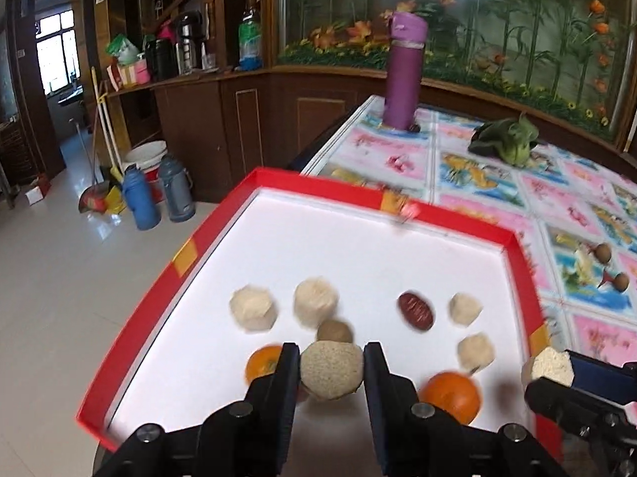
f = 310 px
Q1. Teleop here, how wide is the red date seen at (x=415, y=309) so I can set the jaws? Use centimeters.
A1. 2.0 centimeters

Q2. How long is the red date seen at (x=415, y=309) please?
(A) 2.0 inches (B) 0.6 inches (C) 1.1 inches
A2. (C) 1.1 inches

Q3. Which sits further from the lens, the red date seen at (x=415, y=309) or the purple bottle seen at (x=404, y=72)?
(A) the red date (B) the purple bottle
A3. (B) the purple bottle

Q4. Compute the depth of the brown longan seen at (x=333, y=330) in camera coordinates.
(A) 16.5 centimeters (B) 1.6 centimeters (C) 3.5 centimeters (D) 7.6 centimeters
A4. (A) 16.5 centimeters

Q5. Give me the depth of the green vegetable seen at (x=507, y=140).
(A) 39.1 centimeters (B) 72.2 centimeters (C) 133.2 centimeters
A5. (A) 39.1 centimeters

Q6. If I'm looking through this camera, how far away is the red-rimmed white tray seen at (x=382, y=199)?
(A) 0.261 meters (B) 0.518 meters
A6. (A) 0.261 meters

